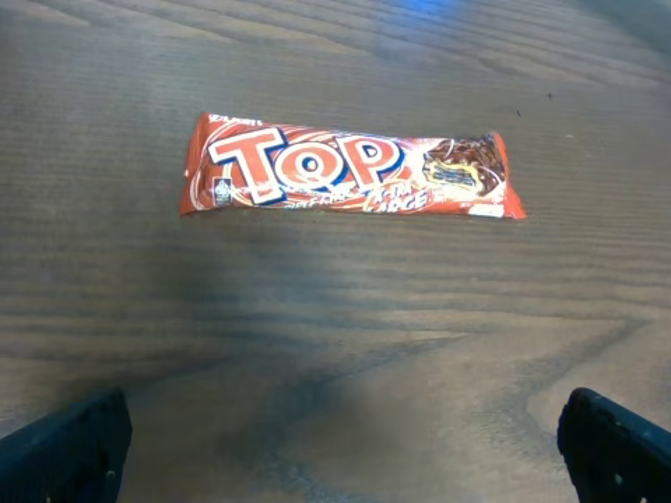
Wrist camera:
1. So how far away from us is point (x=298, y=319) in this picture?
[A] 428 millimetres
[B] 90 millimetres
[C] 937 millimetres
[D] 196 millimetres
D
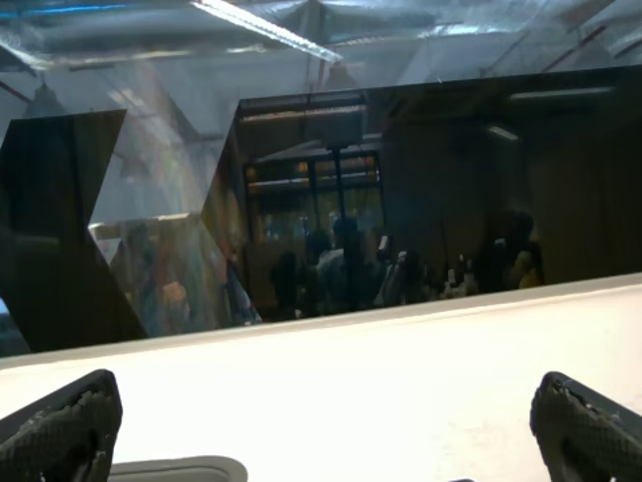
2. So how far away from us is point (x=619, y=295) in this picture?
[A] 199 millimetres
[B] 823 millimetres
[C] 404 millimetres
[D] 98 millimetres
B
